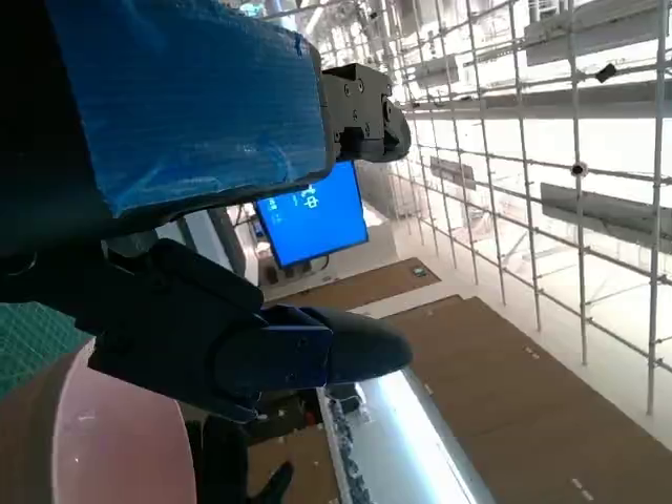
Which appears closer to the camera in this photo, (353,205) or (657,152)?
(353,205)

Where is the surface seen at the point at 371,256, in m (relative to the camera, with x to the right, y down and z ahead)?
(0.453, 0.026, 5.123)

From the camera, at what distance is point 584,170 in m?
2.88

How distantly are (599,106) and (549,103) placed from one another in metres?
0.45

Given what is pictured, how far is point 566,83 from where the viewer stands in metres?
2.79

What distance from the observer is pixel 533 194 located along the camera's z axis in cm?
350.4

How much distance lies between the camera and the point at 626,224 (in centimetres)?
269.4

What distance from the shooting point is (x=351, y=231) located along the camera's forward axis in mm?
1522

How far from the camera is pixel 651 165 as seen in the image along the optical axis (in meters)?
2.41

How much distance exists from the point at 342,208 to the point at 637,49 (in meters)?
2.07

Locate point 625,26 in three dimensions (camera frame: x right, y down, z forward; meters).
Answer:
(1.569, -1.231, 2.205)

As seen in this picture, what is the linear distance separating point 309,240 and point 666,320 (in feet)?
8.22

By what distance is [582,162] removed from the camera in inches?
113.60

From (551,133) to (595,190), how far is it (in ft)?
1.84

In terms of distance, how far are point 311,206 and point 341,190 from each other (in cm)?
11.9

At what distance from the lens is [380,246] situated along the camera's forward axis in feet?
16.76

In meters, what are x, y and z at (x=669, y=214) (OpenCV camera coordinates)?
(1.953, -0.233, 2.378)

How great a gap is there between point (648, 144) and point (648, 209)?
39.8 centimetres

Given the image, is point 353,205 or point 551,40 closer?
point 353,205

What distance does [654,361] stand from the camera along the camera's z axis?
8.724 feet
